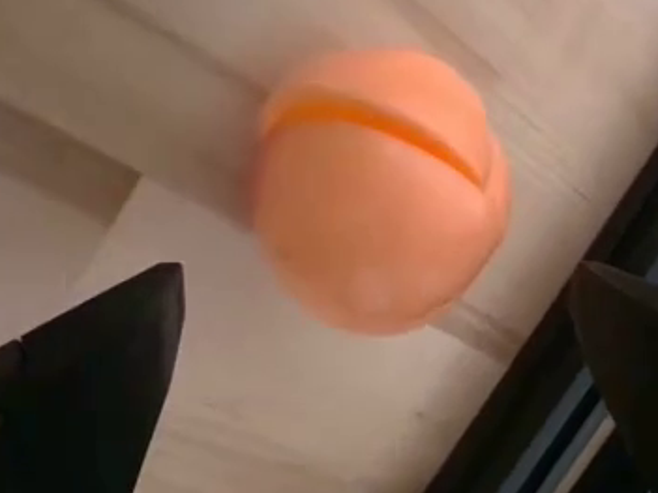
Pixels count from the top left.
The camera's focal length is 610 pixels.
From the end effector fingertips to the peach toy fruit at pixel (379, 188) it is 0.9 inches.
